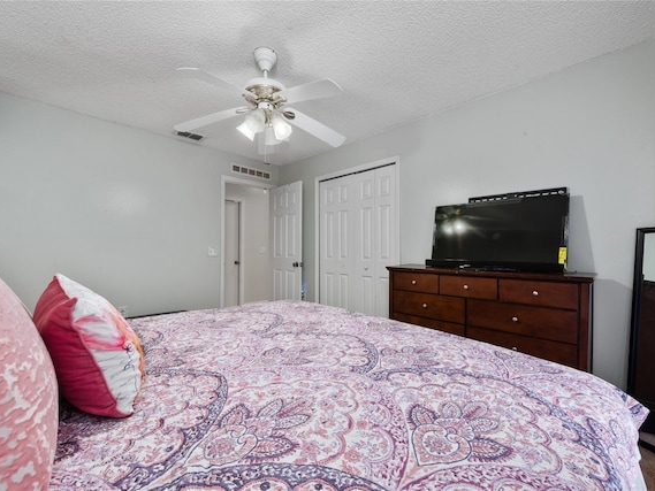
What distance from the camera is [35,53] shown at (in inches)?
83.0

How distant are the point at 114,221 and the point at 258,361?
3.04 meters

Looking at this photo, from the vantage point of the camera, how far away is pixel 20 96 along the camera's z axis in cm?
271

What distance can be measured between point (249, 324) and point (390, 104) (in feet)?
7.85

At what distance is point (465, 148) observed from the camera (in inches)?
111

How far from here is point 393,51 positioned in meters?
2.05

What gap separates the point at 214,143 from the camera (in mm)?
3840

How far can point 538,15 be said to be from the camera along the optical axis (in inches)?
68.9

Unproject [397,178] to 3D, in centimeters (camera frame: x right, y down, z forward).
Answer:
(80, -75, 333)

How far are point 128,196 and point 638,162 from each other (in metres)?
4.55

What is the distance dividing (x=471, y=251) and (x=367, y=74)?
5.60 feet

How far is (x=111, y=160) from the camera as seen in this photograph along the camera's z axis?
10.6ft

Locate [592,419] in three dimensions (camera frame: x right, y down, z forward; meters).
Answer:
(0.70, 0.46, 0.78)

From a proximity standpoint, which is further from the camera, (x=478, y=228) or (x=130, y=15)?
(x=478, y=228)

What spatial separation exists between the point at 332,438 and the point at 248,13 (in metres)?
2.13

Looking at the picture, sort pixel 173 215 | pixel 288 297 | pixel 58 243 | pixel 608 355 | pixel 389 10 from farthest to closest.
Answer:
pixel 288 297 → pixel 173 215 → pixel 58 243 → pixel 608 355 → pixel 389 10

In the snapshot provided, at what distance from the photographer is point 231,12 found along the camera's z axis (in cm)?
171

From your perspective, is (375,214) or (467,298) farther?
(375,214)

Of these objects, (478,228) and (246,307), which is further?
(478,228)

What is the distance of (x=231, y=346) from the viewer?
1309 millimetres

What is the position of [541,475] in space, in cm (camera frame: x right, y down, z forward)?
(41, 45, 57)

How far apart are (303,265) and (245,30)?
120 inches

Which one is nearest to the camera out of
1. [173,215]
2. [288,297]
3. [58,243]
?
[58,243]
